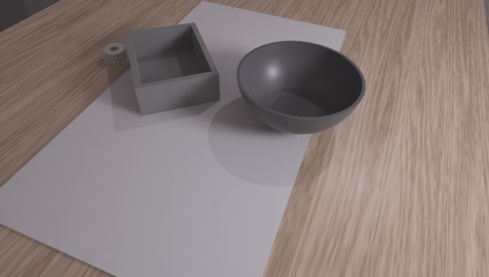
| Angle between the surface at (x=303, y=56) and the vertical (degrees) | 20 |
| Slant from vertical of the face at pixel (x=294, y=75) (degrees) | 41 |
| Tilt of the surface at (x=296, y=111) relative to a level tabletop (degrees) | 0 |
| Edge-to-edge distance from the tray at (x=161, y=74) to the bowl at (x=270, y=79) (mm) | 21 |
